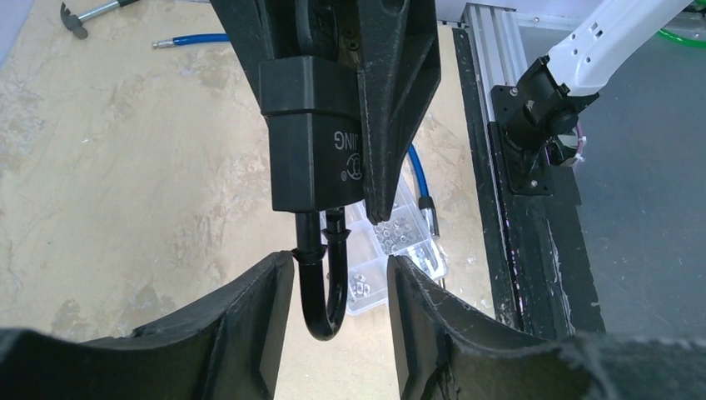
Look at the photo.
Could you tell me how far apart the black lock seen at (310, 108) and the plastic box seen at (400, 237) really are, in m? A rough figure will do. 0.36 m
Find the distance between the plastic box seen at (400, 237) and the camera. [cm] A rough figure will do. 45 cm
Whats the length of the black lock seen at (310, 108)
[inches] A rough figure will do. 2 in
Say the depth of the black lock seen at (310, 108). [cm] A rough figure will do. 11 cm
